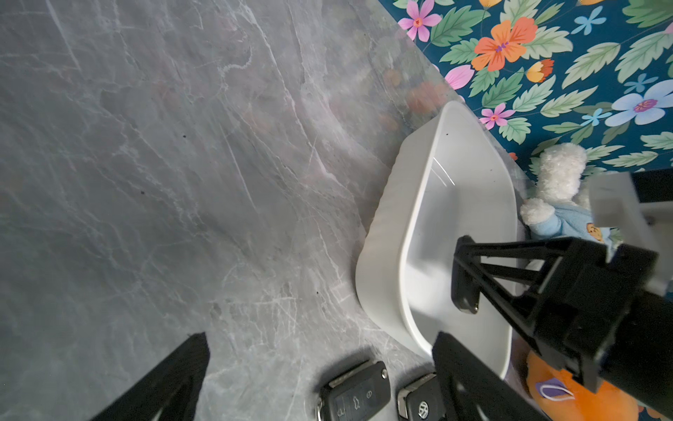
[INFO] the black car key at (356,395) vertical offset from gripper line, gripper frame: Down 109 mm.
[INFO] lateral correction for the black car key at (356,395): Right.
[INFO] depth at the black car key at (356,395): 178 mm.
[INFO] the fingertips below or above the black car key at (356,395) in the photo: Above.
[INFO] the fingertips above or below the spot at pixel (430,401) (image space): Above.
